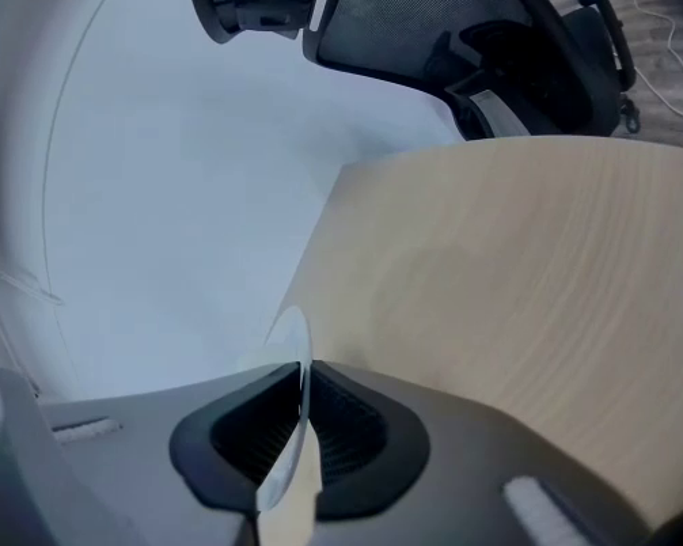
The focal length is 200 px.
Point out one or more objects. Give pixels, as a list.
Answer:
- chair [420, 3]

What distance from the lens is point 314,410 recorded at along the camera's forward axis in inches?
3.87

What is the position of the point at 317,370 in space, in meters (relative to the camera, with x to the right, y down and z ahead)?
(-0.011, 0.048, 0.095)

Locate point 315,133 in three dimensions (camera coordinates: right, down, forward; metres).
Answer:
(-0.075, -0.472, 0.609)

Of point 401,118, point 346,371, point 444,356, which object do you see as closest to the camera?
point 346,371

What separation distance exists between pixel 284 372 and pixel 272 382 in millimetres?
11

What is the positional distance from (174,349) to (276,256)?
0.73m

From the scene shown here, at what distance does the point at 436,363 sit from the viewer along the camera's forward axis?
0.626 ft

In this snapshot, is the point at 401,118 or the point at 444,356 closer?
the point at 444,356

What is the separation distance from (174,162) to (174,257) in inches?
13.93

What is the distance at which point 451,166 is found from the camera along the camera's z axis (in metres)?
0.24

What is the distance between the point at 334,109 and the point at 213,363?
1220mm

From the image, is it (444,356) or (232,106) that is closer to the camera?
(444,356)

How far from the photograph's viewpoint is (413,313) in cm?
24.1

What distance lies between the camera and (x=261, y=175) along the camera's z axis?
612mm

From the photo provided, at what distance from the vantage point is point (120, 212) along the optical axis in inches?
19.45

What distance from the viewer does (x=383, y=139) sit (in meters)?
0.68

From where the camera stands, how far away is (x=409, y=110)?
662mm
